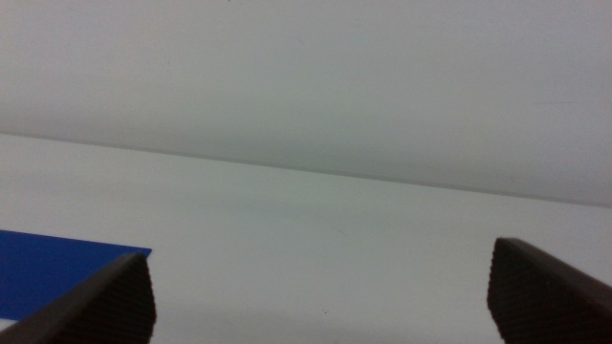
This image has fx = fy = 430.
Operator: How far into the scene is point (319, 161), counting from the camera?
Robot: about 68.4 cm
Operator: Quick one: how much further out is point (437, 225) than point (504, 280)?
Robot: about 41.9 cm
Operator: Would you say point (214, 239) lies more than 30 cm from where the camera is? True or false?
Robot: true
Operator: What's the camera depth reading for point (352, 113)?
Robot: about 64.9 cm
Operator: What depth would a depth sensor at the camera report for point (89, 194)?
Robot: about 50.5 cm
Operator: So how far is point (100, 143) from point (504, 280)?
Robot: about 68.9 cm
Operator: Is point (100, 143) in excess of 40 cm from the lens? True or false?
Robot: true
